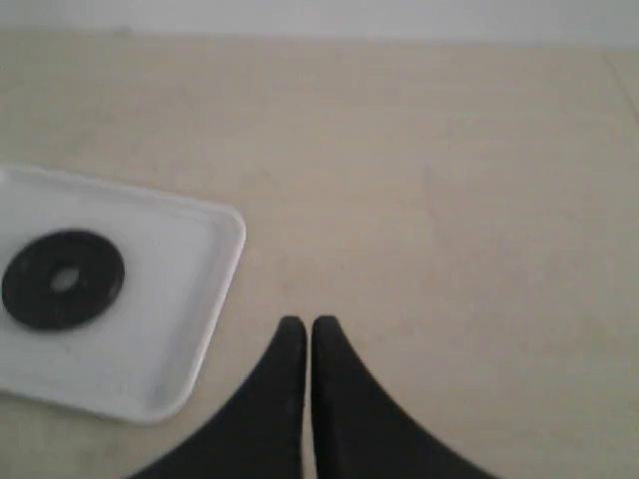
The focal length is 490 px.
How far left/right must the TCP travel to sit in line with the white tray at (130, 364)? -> left 13.8 centimetres
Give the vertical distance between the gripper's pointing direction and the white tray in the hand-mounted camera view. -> down 16.1 centimetres
